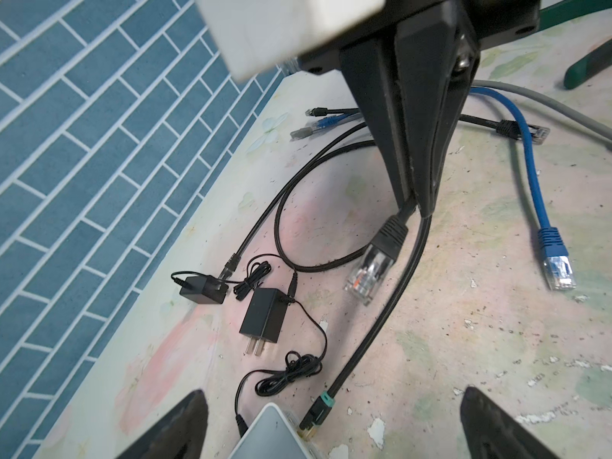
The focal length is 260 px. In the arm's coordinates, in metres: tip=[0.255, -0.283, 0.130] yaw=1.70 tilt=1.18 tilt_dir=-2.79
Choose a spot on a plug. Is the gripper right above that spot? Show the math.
Plug: at (263, 316)
Where the gripper would land: (408, 429)
Error right in the picture: about -0.126 m
Error up in the picture: about 0.096 m
Picture right, in the arm's axes = (cos(yaw), sin(yaw)) = (cos(1.70), sin(1.70)) = (-0.129, 0.992)
Picture up, in the arm's axes = (-sin(yaw), cos(yaw)) = (-0.992, -0.129)
Move = error right * picture right + error up * picture up = -0.126 * (-0.129, 0.992) + 0.096 * (-0.992, -0.129) = (-0.079, -0.137) m
Target = tip + move = (0.255, -0.283) + (-0.079, -0.137) = (0.176, -0.420) m
Distance to move = sqrt((-0.079)^2 + (-0.137)^2) = 0.158 m
Lined up (within 0.02 m)? 0.158 >= 0.02, so no
